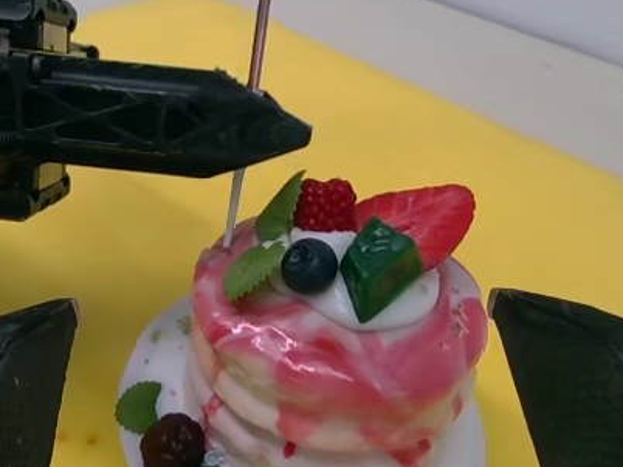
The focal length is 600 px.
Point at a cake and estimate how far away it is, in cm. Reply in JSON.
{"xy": [340, 318], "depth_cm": 15.2}
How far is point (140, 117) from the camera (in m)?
0.16
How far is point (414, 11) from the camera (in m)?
0.60
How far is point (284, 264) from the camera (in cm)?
15.6
